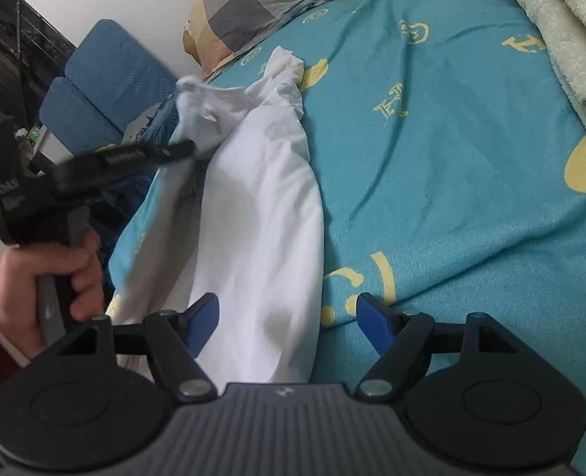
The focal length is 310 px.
Seen from the camera, point column 144, row 122 lies at a depth of 98.0cm.
Point column 412, row 61 is at a depth of 30.5cm.
Out of point column 310, row 102 and point column 51, row 40, the one further from the camera is point column 51, row 40.
